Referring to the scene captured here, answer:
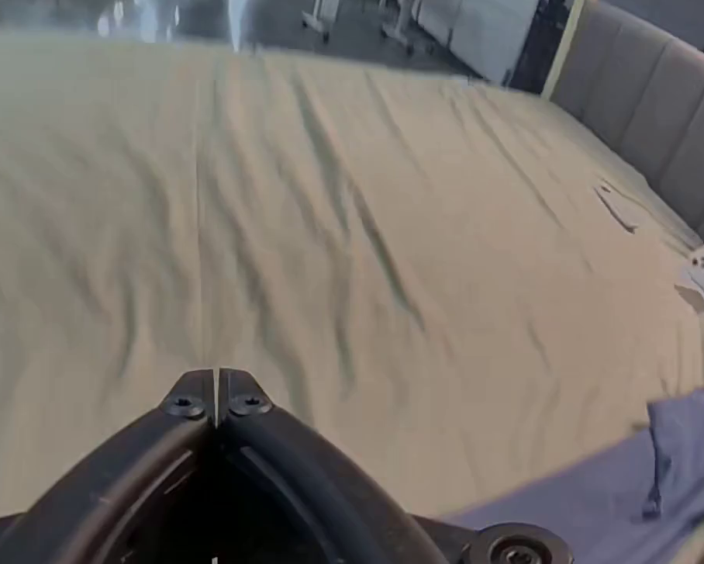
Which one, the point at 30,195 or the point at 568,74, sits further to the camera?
the point at 568,74

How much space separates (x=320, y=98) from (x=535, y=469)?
0.676 metres

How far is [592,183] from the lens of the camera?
2.825 ft

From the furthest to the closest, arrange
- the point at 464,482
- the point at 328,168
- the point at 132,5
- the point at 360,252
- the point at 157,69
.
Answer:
the point at 132,5
the point at 157,69
the point at 328,168
the point at 360,252
the point at 464,482

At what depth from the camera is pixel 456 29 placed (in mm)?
3300

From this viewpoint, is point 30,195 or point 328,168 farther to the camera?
point 328,168

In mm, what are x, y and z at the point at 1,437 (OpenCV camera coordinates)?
(-218, 120, 223)

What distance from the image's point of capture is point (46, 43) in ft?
2.151

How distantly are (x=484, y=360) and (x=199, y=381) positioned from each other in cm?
37.4

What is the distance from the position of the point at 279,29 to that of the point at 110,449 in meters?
3.368

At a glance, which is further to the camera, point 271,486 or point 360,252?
point 360,252

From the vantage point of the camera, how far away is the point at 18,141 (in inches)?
16.47

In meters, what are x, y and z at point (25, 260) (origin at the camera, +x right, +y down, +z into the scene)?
(-0.285, -0.007, 0.319)

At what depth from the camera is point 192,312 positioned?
355mm

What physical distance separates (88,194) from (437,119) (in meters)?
0.685

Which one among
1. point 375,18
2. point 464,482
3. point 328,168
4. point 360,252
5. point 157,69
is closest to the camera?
point 464,482

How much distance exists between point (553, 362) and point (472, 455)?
16.5 cm

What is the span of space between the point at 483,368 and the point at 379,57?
2.908m

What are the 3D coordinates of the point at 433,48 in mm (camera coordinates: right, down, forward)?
(806, -1921, 3452)

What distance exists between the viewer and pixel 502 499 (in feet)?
1.095

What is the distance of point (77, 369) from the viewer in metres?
0.280

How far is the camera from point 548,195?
29.54 inches

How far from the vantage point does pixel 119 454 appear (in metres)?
0.070
